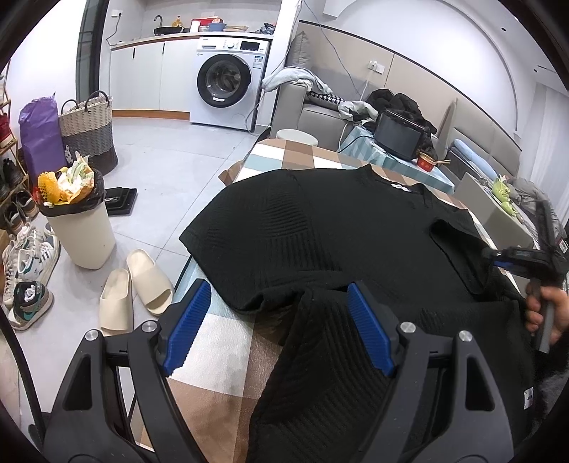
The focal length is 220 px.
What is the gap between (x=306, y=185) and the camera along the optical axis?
1.267ft

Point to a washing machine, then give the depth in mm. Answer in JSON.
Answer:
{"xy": [228, 82], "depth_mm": 1739}

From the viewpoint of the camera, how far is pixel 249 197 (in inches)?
13.36

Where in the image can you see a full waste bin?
(82, 228)

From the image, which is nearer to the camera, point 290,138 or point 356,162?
point 356,162

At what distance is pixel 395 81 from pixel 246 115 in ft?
6.88

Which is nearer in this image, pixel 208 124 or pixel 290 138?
pixel 290 138

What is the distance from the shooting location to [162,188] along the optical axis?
4.034 feet

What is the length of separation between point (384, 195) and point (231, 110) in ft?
6.40

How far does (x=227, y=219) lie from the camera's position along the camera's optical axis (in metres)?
0.30

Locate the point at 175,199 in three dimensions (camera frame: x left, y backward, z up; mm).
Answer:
(586, -1189, 173)

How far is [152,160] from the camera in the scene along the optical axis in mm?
1456

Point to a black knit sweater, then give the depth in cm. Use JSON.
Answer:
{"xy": [338, 232], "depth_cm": 29.5}

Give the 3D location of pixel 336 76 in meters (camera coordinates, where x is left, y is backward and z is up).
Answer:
(-0.717, -2.126, 1.825)

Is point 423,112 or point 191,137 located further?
point 423,112

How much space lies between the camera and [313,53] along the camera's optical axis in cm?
172.4

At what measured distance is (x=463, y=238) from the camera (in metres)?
0.31

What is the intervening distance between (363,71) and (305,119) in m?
1.49

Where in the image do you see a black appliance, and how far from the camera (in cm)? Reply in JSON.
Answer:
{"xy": [398, 135], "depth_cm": 102.0}

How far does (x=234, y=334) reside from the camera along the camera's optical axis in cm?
20.1

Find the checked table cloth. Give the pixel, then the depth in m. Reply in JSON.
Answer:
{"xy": [221, 356], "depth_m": 0.180}

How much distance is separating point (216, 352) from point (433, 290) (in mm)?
286
